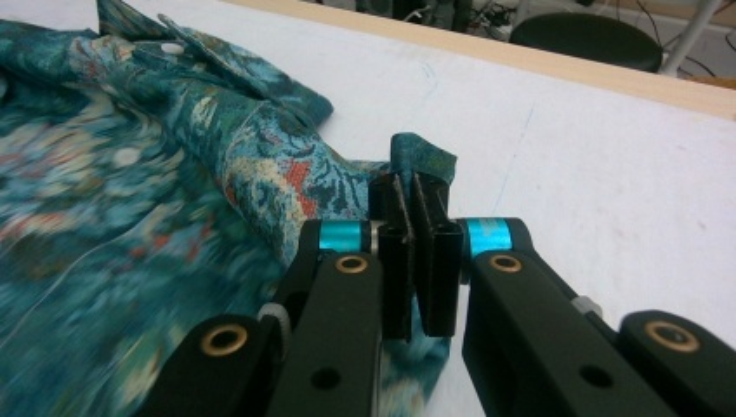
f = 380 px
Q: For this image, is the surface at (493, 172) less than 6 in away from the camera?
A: No.
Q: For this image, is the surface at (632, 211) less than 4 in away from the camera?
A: No.
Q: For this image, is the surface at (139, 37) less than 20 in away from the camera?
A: Yes.
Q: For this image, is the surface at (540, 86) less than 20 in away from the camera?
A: Yes.
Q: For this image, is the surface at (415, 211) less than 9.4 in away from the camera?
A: Yes.
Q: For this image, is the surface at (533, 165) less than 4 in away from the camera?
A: No.
